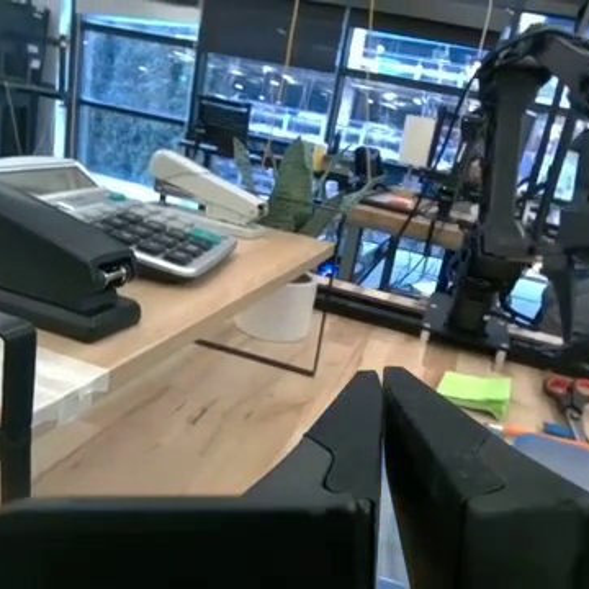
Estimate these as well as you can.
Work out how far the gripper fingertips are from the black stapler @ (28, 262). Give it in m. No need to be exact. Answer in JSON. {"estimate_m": 0.18}
